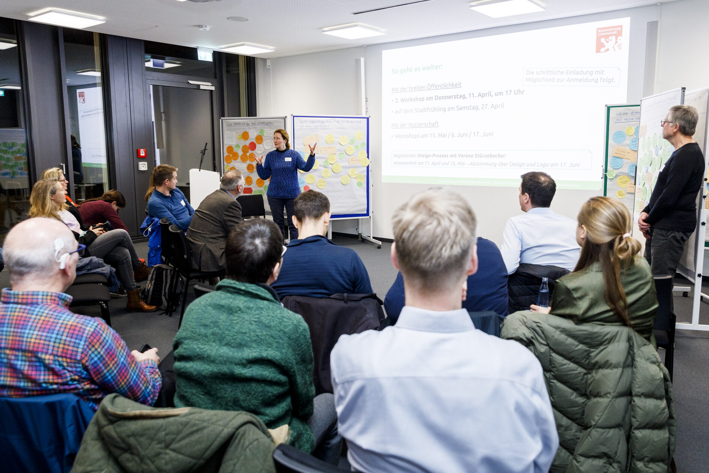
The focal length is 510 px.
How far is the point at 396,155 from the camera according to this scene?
695 cm

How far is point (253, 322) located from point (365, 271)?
0.99m

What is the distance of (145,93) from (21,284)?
644 cm

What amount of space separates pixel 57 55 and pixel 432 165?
15.8 ft

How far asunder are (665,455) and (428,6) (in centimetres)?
464

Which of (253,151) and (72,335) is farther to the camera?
(253,151)

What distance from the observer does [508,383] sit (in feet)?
2.85

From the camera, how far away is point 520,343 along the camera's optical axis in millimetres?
1569

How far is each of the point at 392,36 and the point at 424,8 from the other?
139cm

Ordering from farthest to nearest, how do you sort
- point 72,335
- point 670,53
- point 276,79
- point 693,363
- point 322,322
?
point 276,79
point 670,53
point 693,363
point 322,322
point 72,335

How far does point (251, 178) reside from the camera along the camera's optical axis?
7.26 m

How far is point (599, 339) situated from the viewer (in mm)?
1474

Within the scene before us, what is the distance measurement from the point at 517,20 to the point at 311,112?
335cm

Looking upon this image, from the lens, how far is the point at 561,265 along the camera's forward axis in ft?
8.45

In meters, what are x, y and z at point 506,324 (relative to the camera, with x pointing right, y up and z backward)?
(0.48, -0.28, -1.62)

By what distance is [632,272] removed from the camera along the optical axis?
1717 millimetres

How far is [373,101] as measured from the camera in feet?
23.3

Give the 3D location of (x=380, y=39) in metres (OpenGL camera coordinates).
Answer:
(0.34, 2.59, -6.72)

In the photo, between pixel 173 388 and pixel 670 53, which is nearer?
pixel 173 388

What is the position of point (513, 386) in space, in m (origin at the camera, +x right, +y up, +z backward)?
(0.27, -0.26, -0.87)

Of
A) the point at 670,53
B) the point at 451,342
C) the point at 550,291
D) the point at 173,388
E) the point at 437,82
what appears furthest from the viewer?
the point at 437,82

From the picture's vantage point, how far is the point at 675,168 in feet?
11.0

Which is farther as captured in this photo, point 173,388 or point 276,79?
point 276,79
